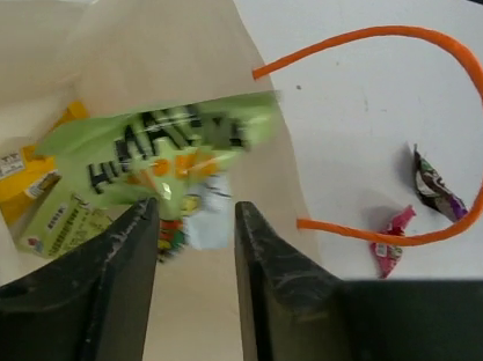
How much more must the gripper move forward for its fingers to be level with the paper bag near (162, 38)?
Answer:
13.6 cm
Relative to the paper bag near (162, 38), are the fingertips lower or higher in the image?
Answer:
Lower
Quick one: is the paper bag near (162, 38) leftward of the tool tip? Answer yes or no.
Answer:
Yes
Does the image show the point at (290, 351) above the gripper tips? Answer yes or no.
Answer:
No
